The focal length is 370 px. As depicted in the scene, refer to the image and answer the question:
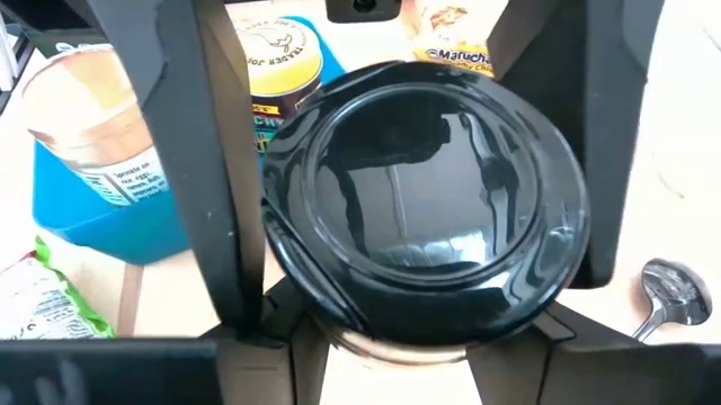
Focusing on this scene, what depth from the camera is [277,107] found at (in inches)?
7.31

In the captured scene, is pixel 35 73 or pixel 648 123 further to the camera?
pixel 648 123

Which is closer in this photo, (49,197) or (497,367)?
(497,367)

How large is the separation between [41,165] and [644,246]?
1.213ft

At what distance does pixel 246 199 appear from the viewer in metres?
0.065

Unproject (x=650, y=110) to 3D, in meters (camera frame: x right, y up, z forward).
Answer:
(0.246, 0.080, 0.307)

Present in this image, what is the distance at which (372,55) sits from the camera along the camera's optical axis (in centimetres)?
35.0

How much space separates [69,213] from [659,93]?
446mm

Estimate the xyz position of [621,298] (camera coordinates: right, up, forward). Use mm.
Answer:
(160, -58, 222)

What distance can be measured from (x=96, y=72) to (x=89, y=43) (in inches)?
4.65

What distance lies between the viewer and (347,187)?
0.062 m

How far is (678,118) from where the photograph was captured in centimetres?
30.1

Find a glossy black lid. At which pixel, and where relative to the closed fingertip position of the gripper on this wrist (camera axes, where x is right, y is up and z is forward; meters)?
[423, 203], offset (0.000, 0.019, -0.047)

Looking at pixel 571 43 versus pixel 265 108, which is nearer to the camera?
pixel 571 43

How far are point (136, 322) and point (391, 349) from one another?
22.1 cm

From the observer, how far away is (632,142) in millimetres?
60

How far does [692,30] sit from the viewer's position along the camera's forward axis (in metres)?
0.365

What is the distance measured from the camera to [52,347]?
0.034 m
